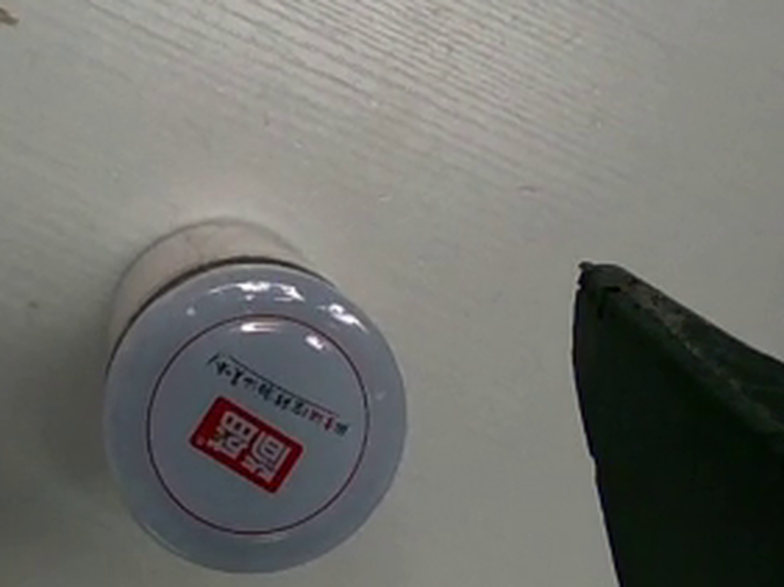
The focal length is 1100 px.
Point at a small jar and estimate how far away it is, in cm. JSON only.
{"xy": [254, 401], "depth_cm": 21.5}
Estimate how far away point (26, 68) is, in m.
0.30
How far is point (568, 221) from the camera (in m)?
0.33
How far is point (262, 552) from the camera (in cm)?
21.8
